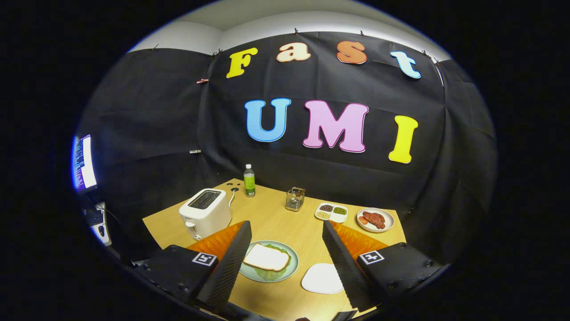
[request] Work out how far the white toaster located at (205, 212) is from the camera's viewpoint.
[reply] approx. 38.1 cm
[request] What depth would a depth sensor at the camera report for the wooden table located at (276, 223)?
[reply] approx. 60.2 cm
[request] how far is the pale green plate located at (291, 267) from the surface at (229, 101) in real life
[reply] approx. 117.2 cm
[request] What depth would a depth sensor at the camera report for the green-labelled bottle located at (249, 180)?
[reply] approx. 80.3 cm
